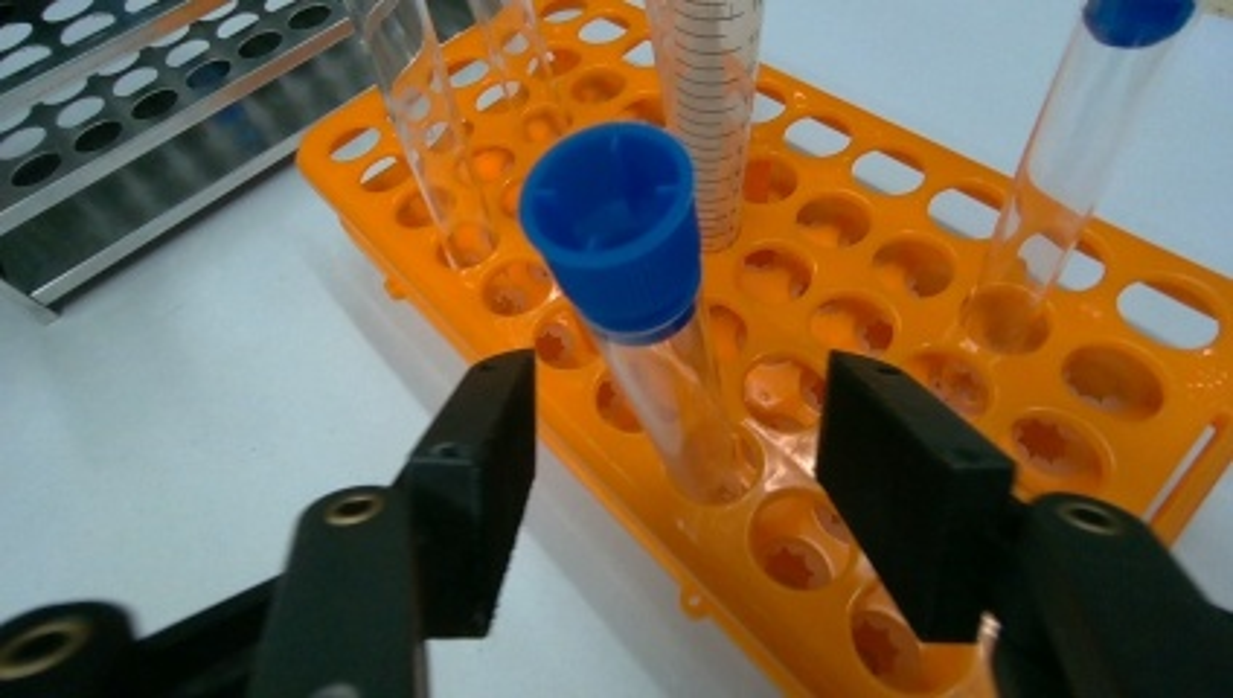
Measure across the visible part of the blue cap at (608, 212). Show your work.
Real span ≈ 2.3 cm
Opposite edges: (598, 125), (624, 341)
Span in pixels = √((624 - 598)² + (341 - 125)²) = 218 px
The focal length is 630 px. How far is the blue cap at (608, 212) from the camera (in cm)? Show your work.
Distance from the camera = focal length × real span / span in pixels = 630 × 2.3 / 218 = 6.6 cm
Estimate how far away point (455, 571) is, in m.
0.071
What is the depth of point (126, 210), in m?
0.254
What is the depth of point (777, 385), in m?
0.137
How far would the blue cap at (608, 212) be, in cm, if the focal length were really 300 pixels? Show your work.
Distance from the camera = focal length × real span / span in pixels = 300 × 2.3 / 218 = 3.2 cm
